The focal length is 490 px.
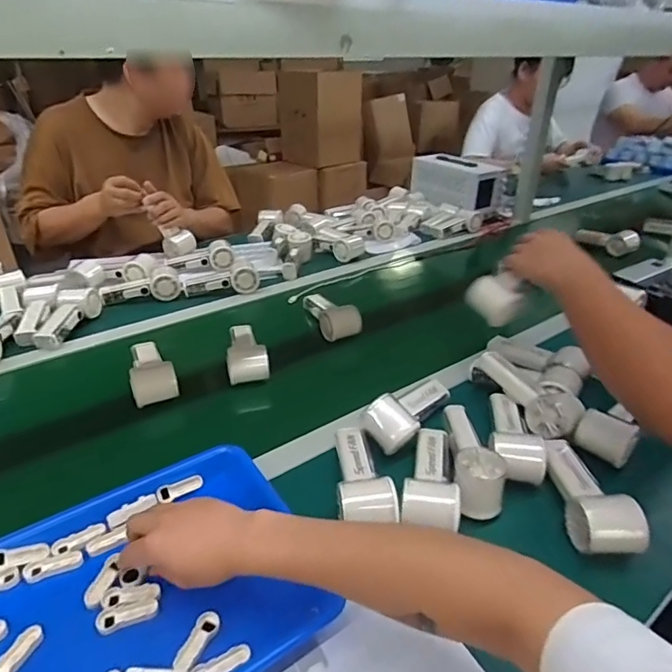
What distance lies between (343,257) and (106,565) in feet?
2.681

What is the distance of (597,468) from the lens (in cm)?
60.6

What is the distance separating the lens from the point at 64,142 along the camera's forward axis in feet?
3.812

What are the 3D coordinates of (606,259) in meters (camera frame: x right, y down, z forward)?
(0.691, -0.196, 1.243)

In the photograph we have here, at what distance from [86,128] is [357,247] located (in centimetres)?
70.9

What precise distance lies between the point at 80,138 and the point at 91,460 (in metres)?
0.851

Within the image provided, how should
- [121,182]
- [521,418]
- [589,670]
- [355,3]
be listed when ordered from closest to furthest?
[589,670]
[355,3]
[521,418]
[121,182]

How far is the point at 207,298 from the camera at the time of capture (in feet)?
3.324

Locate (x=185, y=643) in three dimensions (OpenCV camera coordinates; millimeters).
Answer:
(-129, 263, 416)

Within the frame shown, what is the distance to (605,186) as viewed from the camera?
6.316 feet

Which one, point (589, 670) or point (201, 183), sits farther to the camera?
point (201, 183)

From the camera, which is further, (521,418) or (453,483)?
(521,418)

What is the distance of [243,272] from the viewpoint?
1.012 m

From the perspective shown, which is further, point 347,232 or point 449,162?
point 449,162

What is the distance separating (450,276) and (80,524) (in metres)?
1.281

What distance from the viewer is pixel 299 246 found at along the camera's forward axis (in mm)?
1128

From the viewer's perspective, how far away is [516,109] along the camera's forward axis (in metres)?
1.867

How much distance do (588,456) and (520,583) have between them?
342 millimetres

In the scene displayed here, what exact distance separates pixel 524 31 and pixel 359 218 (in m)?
0.562

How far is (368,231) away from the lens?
4.169 feet

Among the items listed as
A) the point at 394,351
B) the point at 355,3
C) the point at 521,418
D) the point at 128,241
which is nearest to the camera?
the point at 355,3

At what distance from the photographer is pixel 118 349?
884 millimetres

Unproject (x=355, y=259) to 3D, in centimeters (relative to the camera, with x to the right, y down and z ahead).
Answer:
(4.9, -18.5, 118.6)
